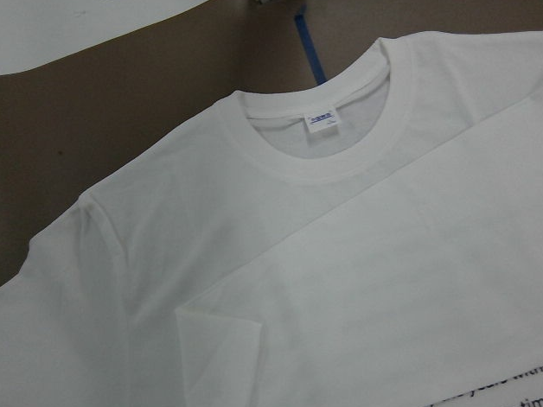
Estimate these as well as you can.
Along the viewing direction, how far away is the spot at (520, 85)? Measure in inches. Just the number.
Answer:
14.3
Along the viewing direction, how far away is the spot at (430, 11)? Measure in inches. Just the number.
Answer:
15.6
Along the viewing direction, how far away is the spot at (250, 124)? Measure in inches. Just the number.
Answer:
15.4
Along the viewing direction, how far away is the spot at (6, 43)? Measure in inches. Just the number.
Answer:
24.0
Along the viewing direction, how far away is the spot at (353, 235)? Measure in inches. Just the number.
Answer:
13.7
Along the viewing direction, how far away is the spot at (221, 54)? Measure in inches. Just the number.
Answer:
16.5
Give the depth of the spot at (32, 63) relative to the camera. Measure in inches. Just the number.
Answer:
23.2
